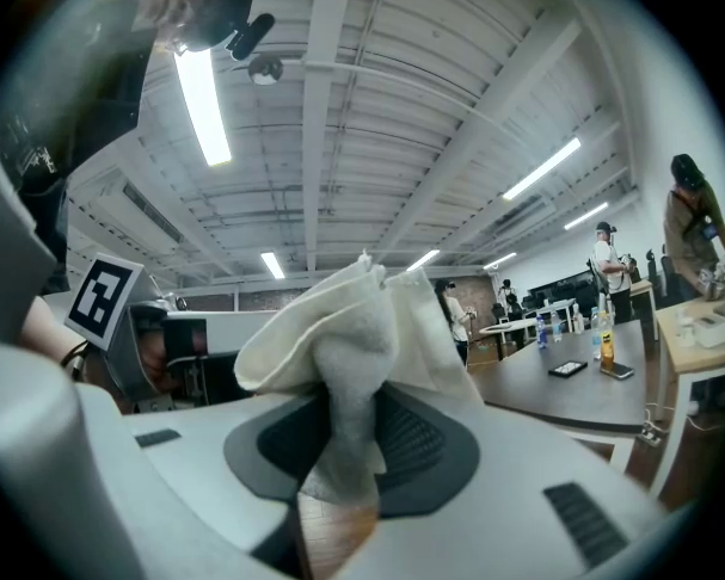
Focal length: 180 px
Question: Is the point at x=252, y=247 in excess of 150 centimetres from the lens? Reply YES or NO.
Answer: YES.

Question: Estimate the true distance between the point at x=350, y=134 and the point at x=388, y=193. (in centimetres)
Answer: 111.6 centimetres.

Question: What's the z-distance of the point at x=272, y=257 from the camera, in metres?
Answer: 2.653 metres.

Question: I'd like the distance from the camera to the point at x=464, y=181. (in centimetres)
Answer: 232.3 centimetres.

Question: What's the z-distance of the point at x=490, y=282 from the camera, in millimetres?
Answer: 5348 millimetres.

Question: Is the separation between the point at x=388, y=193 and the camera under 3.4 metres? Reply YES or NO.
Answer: YES.

